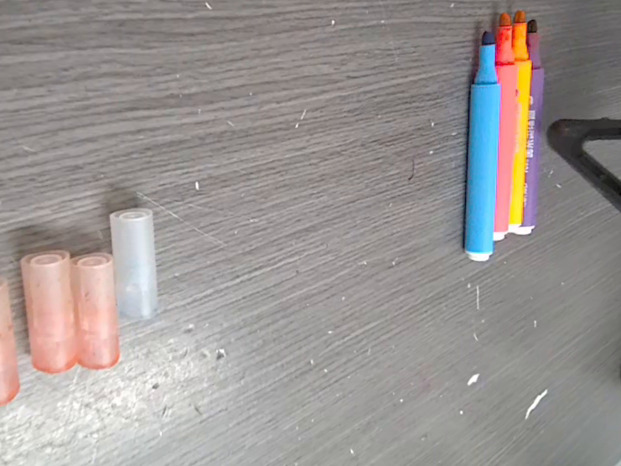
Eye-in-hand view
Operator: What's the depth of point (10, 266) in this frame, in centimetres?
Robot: 17.2 centimeters
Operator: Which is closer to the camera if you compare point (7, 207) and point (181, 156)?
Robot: Point (7, 207)
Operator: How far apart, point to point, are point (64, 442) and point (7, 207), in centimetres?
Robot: 8.6 centimeters
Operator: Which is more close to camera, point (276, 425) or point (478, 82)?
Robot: Point (276, 425)
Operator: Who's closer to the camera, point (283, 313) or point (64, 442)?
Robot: Point (64, 442)
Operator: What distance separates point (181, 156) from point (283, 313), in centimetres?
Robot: 9.2 centimeters
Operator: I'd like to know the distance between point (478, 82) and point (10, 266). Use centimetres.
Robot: 26.3 centimeters
